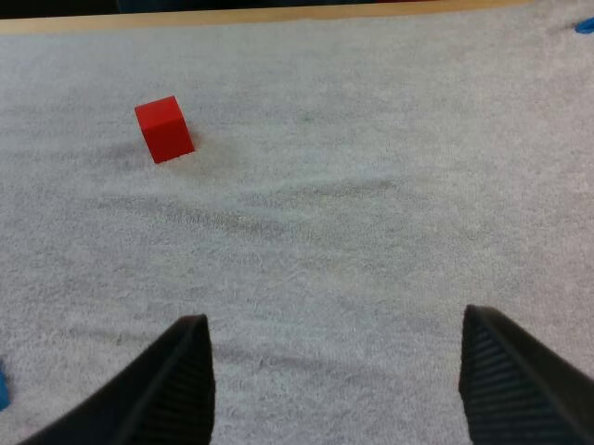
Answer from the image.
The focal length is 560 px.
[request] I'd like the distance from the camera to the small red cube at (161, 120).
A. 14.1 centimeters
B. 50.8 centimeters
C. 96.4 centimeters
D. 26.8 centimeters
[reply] B
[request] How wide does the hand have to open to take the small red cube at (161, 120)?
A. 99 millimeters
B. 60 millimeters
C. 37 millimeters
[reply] C
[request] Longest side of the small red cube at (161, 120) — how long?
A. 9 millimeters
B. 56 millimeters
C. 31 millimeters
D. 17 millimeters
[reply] B
